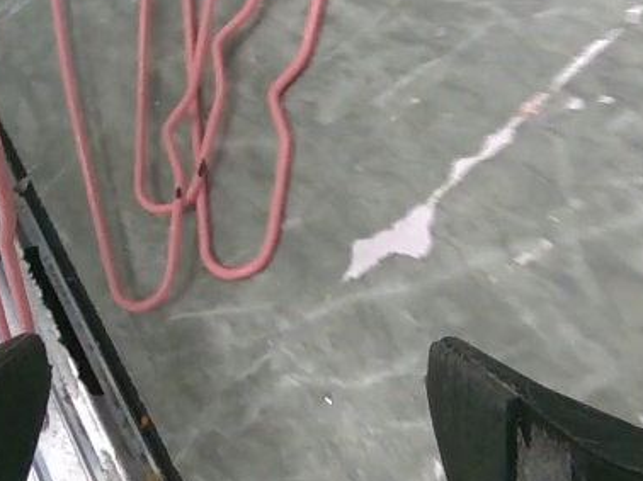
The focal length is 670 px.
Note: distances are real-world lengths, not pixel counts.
The distance of the point at (133, 123) from the point at (421, 257) is about fifteen centimetres.
In this image, the depth of the point at (58, 325) is roughly thirty centimetres.
In camera coordinates, the point at (133, 123) has a depth of thirty centimetres.
The real-world distance between the point at (324, 14) and the point at (58, 325) is approximately eighteen centimetres.
The point at (421, 257) and the point at (324, 14) differ in depth, and the closer of them is the point at (421, 257).
Looking through the camera, the point at (546, 141) is about twenty-two centimetres away.
